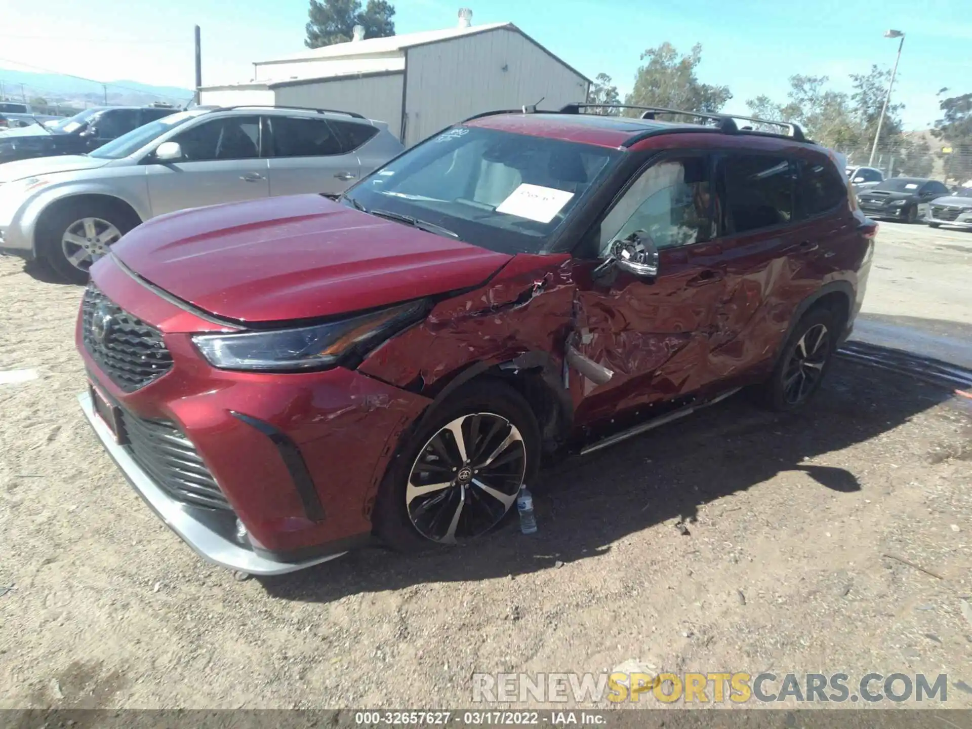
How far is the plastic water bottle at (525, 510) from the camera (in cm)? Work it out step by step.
Edges: (522, 485), (529, 534)
Real size ≈ 22.9 cm
Size in the image = √((529 - 522)² + (534 - 485)²) = 49 px
Focal length ≈ 700 px
Distance = focal length × real size / size in the image = 700 × 22.9 / 49 = 327.1 cm
